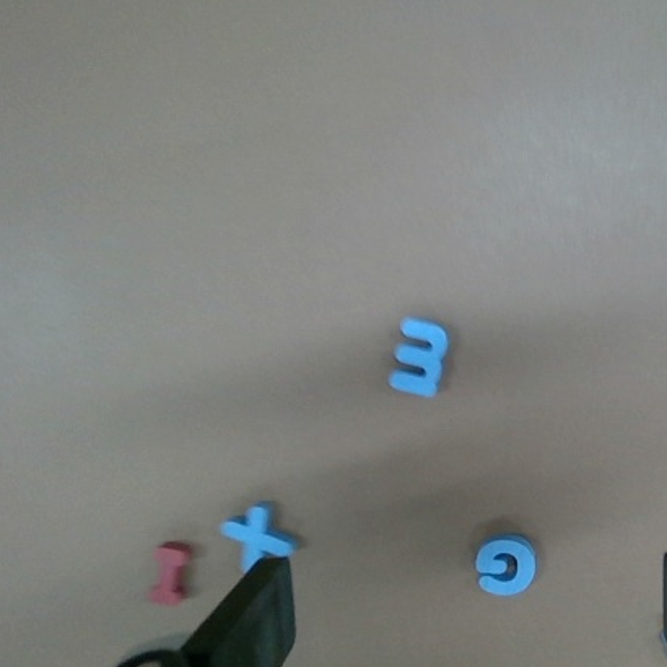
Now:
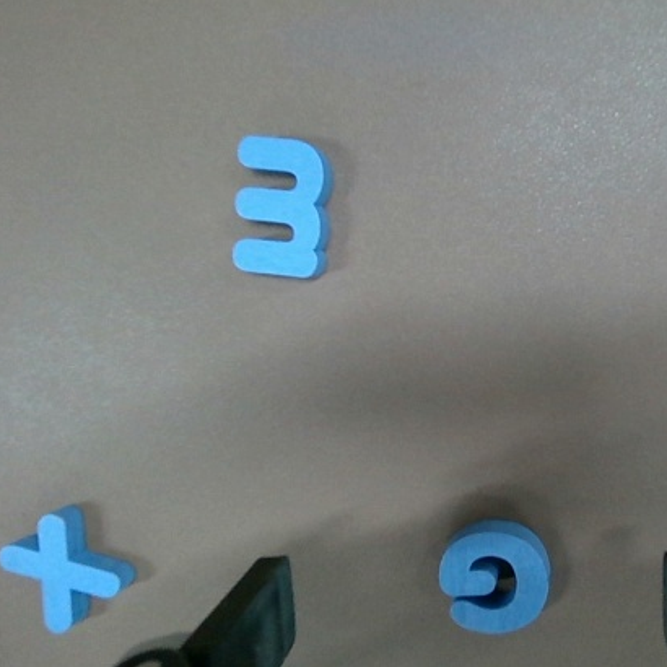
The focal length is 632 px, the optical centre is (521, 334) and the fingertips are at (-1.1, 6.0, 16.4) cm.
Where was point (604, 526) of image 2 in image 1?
[566, 543]
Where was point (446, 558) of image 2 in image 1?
[481, 552]
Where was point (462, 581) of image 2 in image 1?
[488, 565]
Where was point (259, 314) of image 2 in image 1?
[398, 413]
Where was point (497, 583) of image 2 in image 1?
[507, 567]
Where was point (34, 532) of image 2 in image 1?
[244, 515]
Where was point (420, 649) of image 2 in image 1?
[458, 601]
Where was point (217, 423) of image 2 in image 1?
[360, 467]
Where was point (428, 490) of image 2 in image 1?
[474, 513]
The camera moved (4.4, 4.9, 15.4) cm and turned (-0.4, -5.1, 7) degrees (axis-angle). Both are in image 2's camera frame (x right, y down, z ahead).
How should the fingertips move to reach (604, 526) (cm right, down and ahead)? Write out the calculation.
Match in image 1: (566, 543)
Lens distortion: small
Corrected for the turn = (566, 543) rotated by (0.4, 5.1, -7) degrees = (648, 530)
Disparity in x = 648 - 604 = 44 px
Pixels from centre = 648 - 521 = 127 px
Depth = (focal length * move right - pixels from centre * move ahead) / disparity = (632 * 4.4 - 127 * 15.4) / 44 = (2780.8 - 1955.8) / 44 = 825 / 44 = 18.8 cm
Right of the camera = (x - centre x) * depth / focal length = (604 - 521) * 18.8 / 632 = 2.5 cm
Down from the camera = (y - centre y) * depth / focal length = (526 - 334) * 18.8 / 632 = 5.7 cm
From the fingertips = (right, down, depth) - fingertips = (2.5, 5.7, 18.8) - (-1.1, 6.0, 16.4) = (3.6, -0.3, 2.4) cm
Is that point where the fingertips would close? no
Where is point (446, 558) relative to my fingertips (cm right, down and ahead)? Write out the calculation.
Match in image 1: (481, 552)
Lens distortion: small
Corrected for the turn = (481, 552) rotated by (0.4, 5.1, -7) degrees = (564, 547)
Disparity in x = 564 - 446 = 118 px
Pixels from centre = 564 - 521 = 43 px
Depth = (focal length * move right - pixels from centre * move ahead) / disparity = (632 * 4.4 - 43 * 15.4) / 118 = (2780.8 - 662.2) / 118 = 2118.6 / 118 = 18.0 cm
Right of the camera = (x - centre x) * depth / focal length = (446 - 521) * 18.0 / 632 = -2.1 cm
Down from the camera = (y - centre y) * depth / focal length = (558 - 334) * 18.0 / 632 = 6.4 cm
From the fingertips = (right, down, depth) - fingertips = (-2.1, 6.4, 18.0) - (-1.1, 6.0, 16.4) = (-1.0, 0.4, 1.6) cm
Is that point where the fingertips would close? no
